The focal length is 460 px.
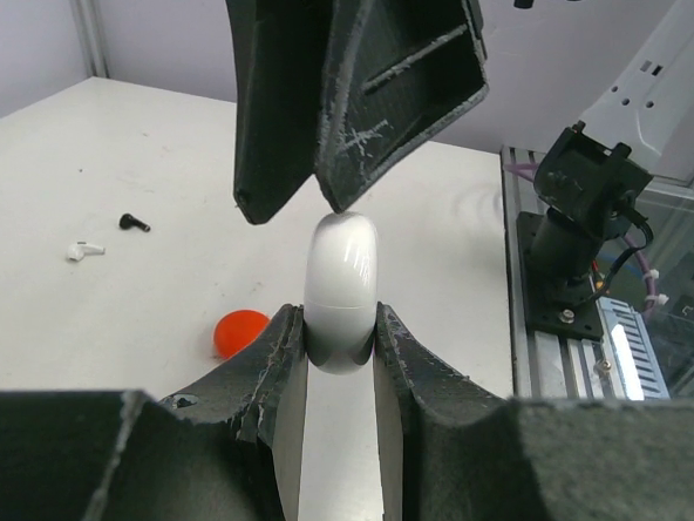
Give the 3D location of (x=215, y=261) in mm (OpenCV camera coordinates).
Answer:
(-130, 1, 452)

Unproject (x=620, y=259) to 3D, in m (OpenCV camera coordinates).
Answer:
(0.273, -0.001, 0.458)

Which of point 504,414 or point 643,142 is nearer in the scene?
point 504,414

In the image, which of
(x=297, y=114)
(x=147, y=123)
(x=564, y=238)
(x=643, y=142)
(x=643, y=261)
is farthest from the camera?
(x=147, y=123)

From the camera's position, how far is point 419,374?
0.291 feet

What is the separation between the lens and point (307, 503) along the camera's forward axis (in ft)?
0.939

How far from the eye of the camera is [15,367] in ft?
1.100

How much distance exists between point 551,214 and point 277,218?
28.9 cm

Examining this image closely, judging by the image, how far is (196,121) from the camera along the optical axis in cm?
69.0

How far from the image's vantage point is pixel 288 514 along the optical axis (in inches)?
3.83

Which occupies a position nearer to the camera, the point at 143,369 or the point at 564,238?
the point at 143,369

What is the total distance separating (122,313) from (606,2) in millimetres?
695

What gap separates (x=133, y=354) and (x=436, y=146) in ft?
1.750

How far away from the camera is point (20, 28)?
659 mm

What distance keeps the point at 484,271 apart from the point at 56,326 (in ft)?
1.320

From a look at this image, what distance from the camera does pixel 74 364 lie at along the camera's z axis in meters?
0.343

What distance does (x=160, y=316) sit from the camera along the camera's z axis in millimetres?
390

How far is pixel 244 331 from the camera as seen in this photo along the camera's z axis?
0.364 m

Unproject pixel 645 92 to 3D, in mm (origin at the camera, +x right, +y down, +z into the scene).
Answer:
(244, -138, 375)

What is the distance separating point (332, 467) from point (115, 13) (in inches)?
31.84

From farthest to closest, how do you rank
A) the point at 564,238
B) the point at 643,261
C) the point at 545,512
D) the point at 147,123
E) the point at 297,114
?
the point at 147,123
the point at 643,261
the point at 564,238
the point at 297,114
the point at 545,512

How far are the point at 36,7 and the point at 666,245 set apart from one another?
100.9cm

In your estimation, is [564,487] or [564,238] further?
[564,238]
